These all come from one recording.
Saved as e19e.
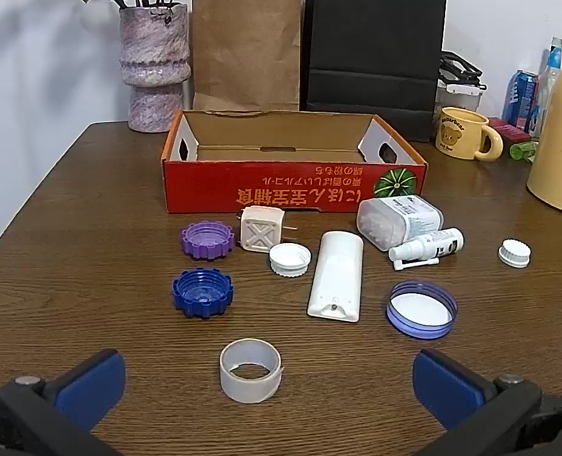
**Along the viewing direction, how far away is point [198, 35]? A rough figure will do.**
32 inches

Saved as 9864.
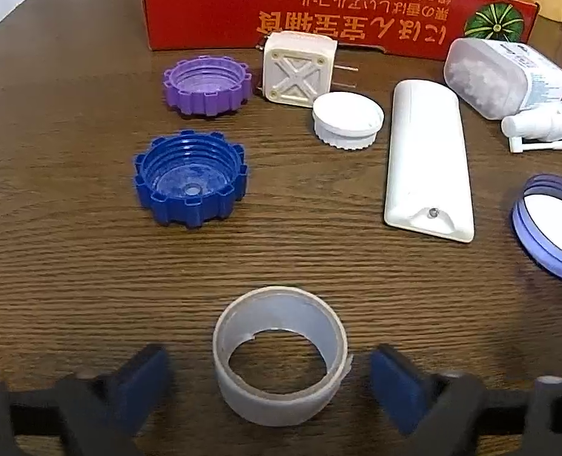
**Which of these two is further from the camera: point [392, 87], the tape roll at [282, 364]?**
Point [392, 87]

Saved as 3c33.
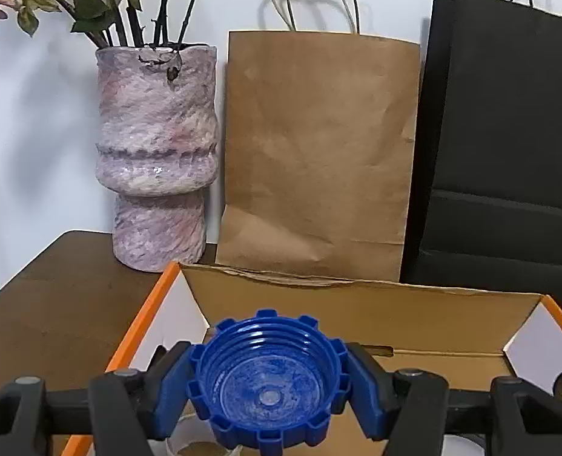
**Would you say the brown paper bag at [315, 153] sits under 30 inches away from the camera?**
Yes

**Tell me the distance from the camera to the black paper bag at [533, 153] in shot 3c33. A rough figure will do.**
16 inches

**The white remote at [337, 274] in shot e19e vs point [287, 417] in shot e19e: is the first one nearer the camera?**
No

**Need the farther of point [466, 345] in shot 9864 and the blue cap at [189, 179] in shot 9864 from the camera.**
The blue cap at [189, 179] in shot 9864

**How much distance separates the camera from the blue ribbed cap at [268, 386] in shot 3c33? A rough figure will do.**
6 inches

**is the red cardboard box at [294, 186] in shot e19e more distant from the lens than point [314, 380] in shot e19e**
Yes

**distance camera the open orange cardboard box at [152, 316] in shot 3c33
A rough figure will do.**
12 inches

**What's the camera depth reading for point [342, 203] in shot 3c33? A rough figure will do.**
19 inches

